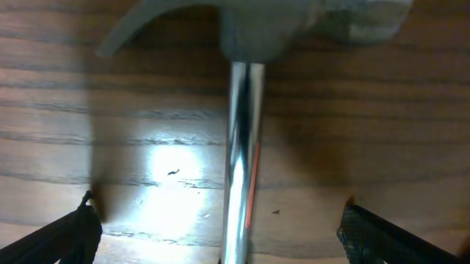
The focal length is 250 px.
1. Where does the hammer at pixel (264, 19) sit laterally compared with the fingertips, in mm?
right by 10 mm
